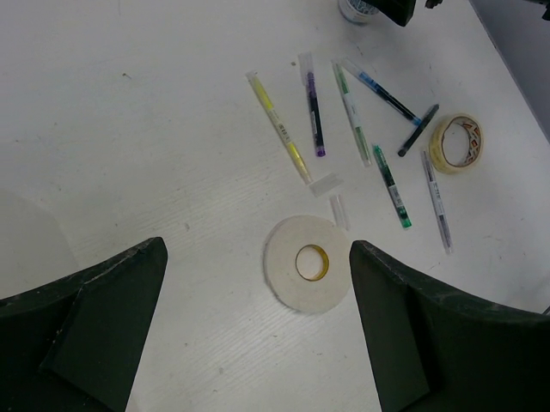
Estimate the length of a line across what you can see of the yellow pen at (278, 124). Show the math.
Physical size ≈ 15.6 cm
Edge pixels: (249, 72), (310, 182)
Apparent size = √((310 - 249)² + (182 - 72)²) = 126 px
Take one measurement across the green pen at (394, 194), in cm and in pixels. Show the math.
Physical size ≈ 11.9 cm
Edge pixels: (374, 144), (408, 227)
Apparent size = √((408 - 374)² + (227 - 144)²) = 90 px
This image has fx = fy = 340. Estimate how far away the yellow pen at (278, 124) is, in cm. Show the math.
Distance from the camera = focal length · physical size / apparent size = 340 · 15.6 / 126 = 42.1 cm
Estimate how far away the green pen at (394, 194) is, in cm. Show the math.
Distance from the camera = focal length · physical size / apparent size = 340 · 11.9 / 90 = 45.0 cm
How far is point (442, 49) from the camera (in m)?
0.535
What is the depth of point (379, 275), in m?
0.110
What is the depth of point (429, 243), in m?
0.455
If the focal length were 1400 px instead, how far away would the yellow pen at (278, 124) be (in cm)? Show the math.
Distance from the camera = focal length · physical size / apparent size = 1400 · 15.6 / 126 = 173.3 cm
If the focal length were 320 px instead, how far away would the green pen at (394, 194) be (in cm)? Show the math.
Distance from the camera = focal length · physical size / apparent size = 320 · 11.9 / 90 = 42.3 cm
